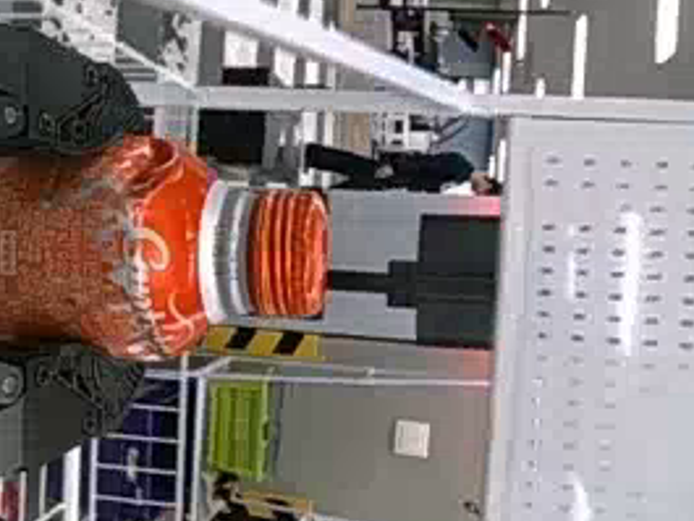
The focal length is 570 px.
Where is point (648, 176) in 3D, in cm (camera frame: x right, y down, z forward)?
(21.4, -6.0, 40.2)

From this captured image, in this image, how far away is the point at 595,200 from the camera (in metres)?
0.41

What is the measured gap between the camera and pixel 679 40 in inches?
141.28

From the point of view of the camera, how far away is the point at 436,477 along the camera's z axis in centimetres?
207.0

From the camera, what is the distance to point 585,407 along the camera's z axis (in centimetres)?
41.8

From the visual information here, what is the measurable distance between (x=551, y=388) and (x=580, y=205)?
0.14m

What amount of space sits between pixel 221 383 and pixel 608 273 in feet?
5.35

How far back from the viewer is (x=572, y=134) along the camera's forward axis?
0.41 m

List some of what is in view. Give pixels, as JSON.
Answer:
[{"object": "orange bottle", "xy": [24, 252]}]

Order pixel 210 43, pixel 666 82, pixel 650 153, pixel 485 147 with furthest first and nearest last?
pixel 485 147 > pixel 666 82 > pixel 210 43 > pixel 650 153

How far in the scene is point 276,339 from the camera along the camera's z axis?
7.013 feet

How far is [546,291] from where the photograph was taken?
0.42 metres

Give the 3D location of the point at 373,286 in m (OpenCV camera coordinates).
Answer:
(0.062, 0.062, 1.356)

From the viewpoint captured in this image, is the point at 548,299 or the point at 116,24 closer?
the point at 548,299

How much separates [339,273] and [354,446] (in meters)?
1.00

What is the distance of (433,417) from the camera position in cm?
207.4

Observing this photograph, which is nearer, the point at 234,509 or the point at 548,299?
the point at 548,299

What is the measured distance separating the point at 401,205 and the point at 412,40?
7.38 m
